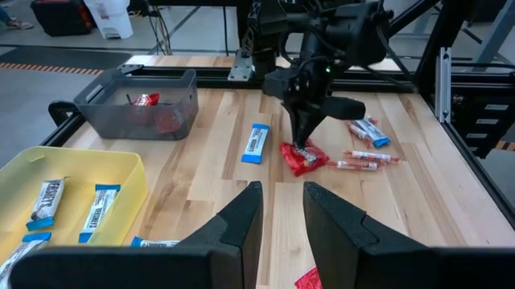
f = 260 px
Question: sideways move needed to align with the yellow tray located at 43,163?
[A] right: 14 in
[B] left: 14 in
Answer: B

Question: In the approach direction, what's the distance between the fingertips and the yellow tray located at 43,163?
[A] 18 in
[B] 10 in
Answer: B

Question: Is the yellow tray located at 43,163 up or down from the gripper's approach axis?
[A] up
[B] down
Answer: B

